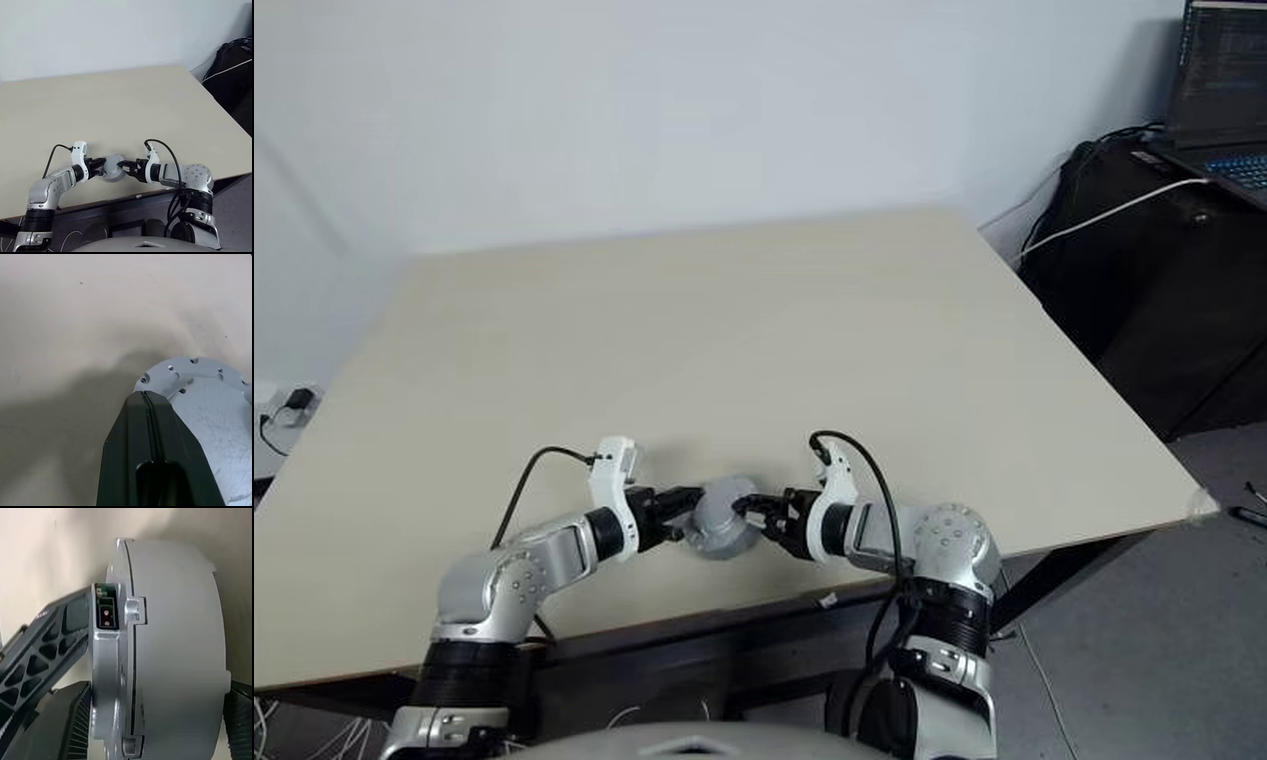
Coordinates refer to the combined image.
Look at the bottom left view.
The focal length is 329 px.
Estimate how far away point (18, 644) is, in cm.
15.1
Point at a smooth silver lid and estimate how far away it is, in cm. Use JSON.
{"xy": [182, 665], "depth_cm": 8.3}
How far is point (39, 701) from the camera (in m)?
0.170
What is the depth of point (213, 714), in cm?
8.6
